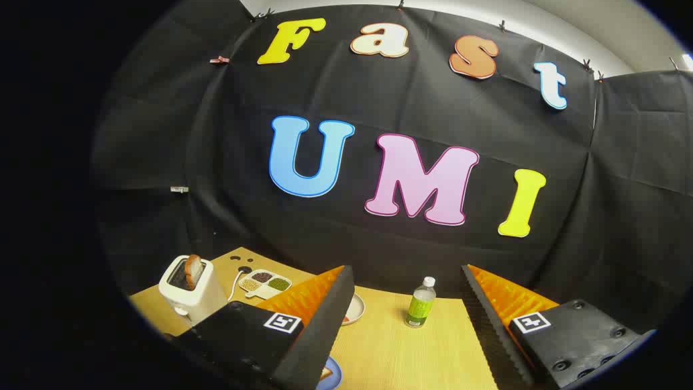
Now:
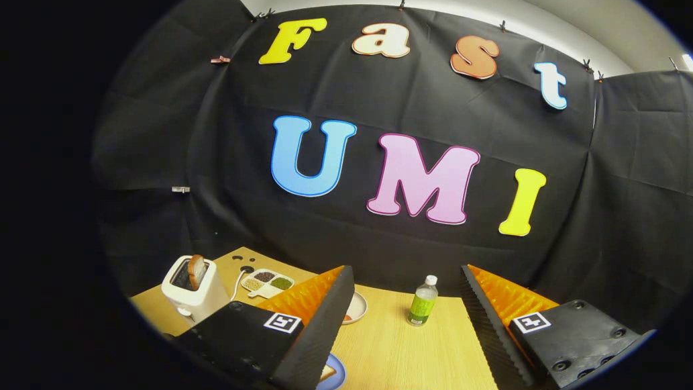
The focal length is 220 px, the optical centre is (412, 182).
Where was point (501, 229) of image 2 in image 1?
[500, 230]
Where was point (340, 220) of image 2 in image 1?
[338, 221]
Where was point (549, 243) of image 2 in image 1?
[549, 244]
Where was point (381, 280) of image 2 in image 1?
[379, 281]
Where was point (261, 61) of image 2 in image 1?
[259, 61]
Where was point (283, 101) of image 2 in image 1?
[281, 101]
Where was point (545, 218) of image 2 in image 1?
[544, 219]
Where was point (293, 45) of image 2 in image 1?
[292, 45]
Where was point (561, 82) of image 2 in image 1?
[561, 82]
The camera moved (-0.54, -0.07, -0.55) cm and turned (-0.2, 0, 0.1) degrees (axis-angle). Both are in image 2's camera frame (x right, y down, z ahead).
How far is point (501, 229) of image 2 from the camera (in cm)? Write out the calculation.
Same point in image 1: (500, 230)
Lens distortion: too large to triangulate
Depth by eye ≈ 79.3 cm
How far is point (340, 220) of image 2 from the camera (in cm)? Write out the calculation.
Same point in image 1: (338, 221)
Lens distortion: too large to triangulate
Depth by eye ≈ 75.0 cm
